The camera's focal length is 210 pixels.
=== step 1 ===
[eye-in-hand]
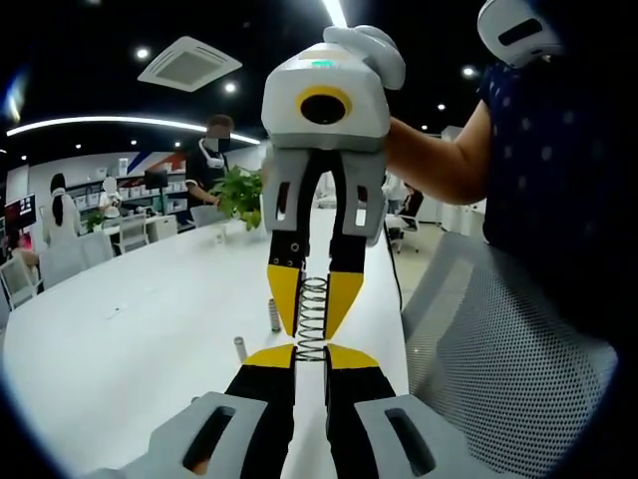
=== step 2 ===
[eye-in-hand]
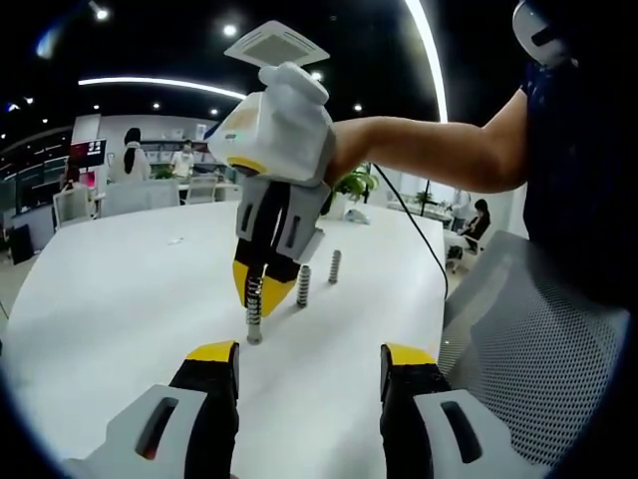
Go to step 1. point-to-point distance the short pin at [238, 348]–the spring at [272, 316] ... 102 mm
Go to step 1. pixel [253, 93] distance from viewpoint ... 2887 mm
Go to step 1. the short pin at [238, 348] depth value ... 210 mm
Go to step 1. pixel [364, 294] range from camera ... 426 mm
